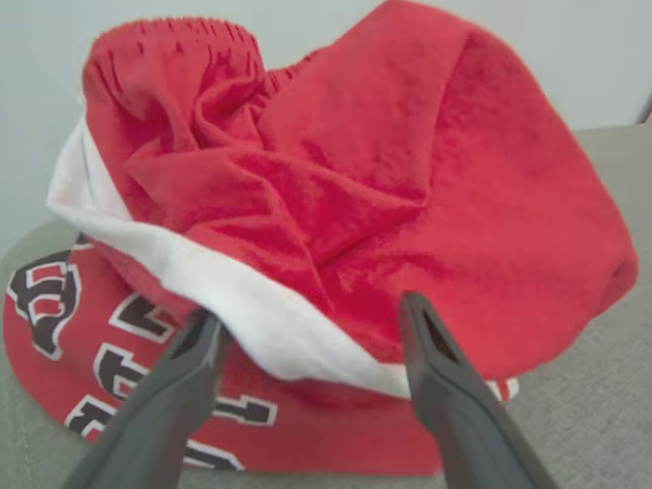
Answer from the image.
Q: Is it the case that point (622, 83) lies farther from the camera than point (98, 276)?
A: Yes
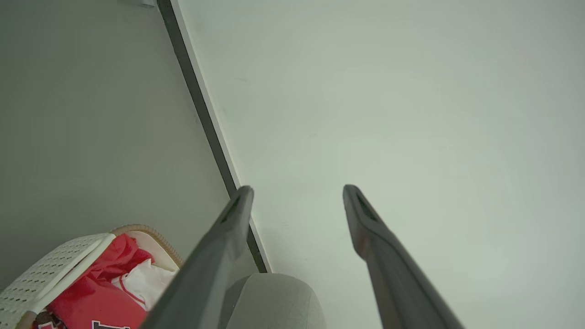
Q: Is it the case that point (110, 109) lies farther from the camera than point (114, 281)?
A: Yes
